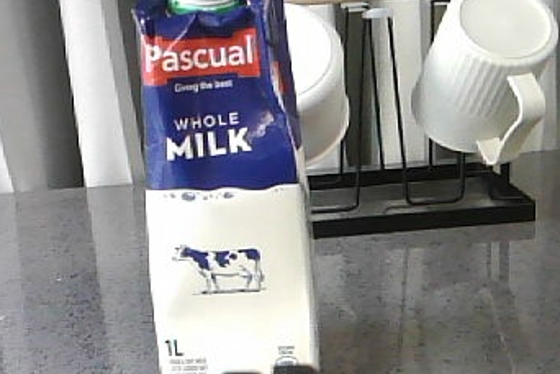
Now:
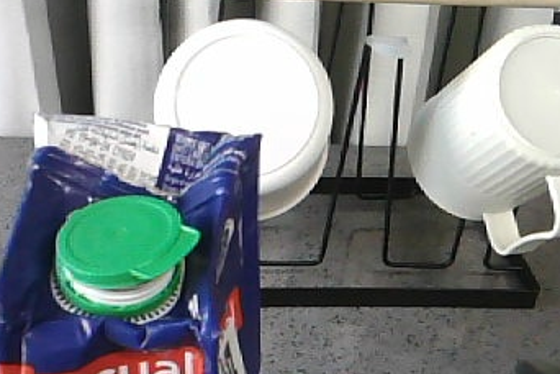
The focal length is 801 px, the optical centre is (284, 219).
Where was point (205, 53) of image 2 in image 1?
hidden
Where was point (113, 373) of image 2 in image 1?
[206, 52]
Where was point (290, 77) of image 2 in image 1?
[309, 31]
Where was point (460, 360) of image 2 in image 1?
[475, 247]
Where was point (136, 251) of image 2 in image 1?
out of view
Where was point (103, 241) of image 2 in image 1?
out of view
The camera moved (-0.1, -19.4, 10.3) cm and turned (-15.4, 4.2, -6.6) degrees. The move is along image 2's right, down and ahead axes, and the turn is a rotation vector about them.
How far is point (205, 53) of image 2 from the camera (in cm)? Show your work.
Same point in image 1: hidden, so can't triangulate
Depth by eye: about 38.0 cm
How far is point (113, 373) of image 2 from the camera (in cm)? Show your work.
Same point in image 1: (206, 52)
Lens distortion: small
With the camera's turn undone = (206, 52) rotated by (15.4, -4.2, 6.6) degrees = (170, -208)
Shift in y = -208 - 373 = -581 px
Pixels from centre = -208 - 219 = -427 px
Depth = (focal length * move down - pixels from centre * move ahead) / shift = (801 * (-19.4) - (-427) * 10.3) / (-581) = (-15539.4 - (-4398.1)) / (-581) = -11141.3 / (-581) = 19.2 cm
